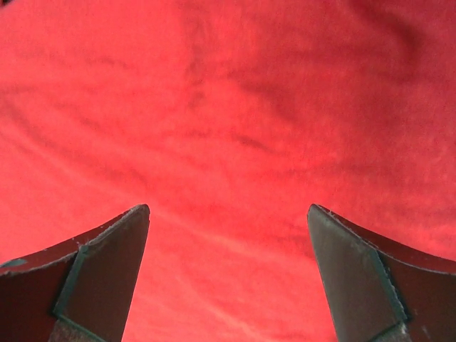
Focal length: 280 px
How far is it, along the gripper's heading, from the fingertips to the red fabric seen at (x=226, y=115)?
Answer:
8.9 cm
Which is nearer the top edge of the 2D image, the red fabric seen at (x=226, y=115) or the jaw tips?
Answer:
the red fabric seen at (x=226, y=115)
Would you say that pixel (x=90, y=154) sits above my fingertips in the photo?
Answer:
yes
